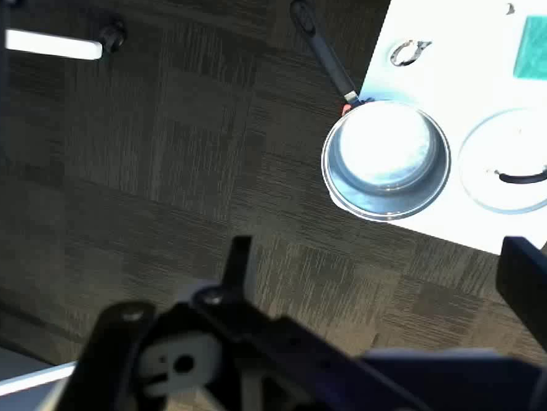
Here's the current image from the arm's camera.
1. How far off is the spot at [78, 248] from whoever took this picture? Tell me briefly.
I'd say 5.7 feet.
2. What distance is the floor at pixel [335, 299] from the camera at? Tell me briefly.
About 5.4 feet.
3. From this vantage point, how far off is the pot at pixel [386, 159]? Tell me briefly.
Around 2.3 feet.
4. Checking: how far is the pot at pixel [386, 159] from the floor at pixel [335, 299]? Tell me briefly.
approx 3.4 feet
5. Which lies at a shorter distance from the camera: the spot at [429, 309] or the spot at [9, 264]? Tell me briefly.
That would be the spot at [429, 309].
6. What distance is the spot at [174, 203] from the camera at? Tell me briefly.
Around 5.2 feet.
